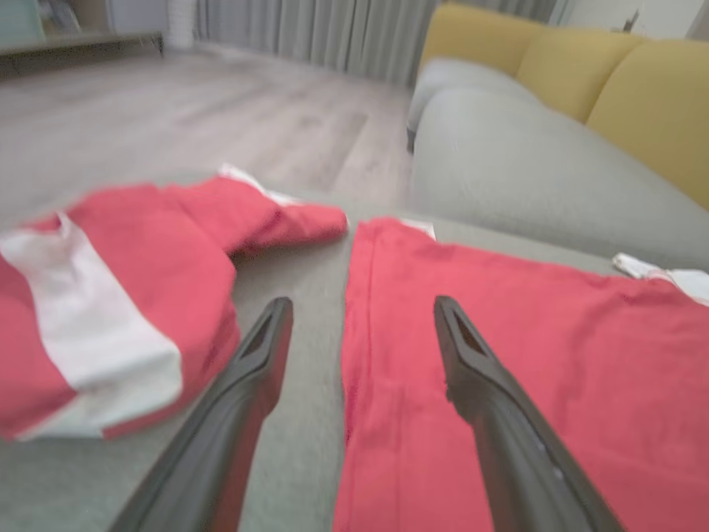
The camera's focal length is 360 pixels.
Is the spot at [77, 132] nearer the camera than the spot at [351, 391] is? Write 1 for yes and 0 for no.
0
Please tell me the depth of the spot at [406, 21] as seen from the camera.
123.0 inches
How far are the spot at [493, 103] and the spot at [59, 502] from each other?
48.3 inches
